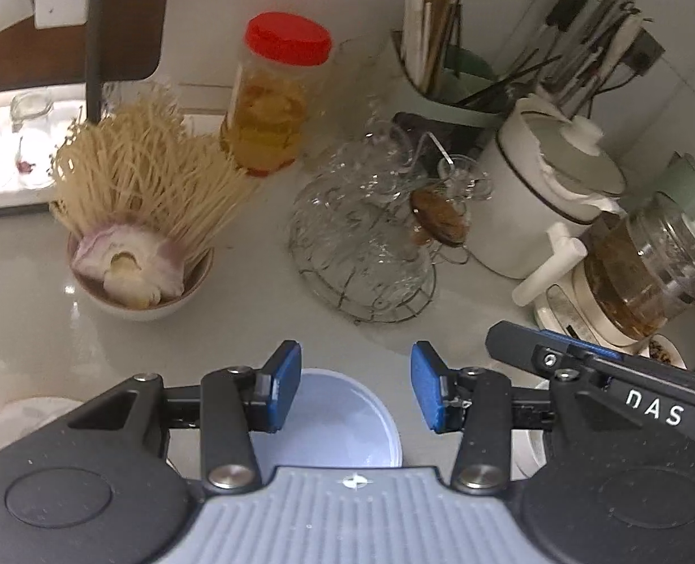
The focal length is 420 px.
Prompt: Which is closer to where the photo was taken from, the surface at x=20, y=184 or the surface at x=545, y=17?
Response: the surface at x=20, y=184

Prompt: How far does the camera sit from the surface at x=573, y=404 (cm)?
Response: about 8.3 cm

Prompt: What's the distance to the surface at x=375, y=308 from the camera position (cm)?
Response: about 42.8 cm

